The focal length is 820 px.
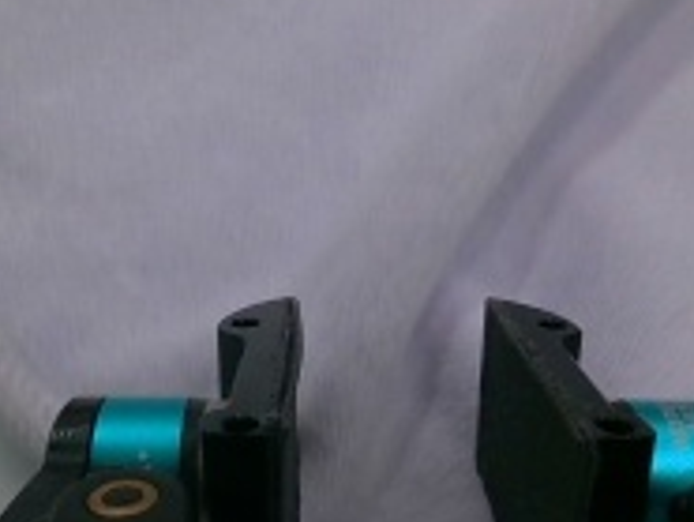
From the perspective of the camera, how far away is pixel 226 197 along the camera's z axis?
0.470ft

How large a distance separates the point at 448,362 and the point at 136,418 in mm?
62

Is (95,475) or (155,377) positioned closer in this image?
(95,475)

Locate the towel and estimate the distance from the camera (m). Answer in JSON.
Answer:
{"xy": [564, 122], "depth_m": 0.169}

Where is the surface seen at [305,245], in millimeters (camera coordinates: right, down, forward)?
(-7, -2, 136)

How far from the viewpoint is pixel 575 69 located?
0.560ft

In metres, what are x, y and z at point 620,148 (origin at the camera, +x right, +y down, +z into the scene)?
(0.056, -0.023, 0.171)

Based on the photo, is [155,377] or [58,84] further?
[58,84]

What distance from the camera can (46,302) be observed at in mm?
118

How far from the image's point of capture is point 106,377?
111mm

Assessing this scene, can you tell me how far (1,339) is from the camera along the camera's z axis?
0.107 meters

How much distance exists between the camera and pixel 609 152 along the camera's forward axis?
170mm

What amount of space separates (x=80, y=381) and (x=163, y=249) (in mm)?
30

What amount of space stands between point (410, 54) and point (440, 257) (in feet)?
0.175

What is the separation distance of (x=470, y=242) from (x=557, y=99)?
42mm

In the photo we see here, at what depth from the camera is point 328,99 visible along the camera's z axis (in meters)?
0.164

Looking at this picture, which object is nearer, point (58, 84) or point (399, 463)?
point (399, 463)

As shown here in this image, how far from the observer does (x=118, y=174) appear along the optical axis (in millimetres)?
141
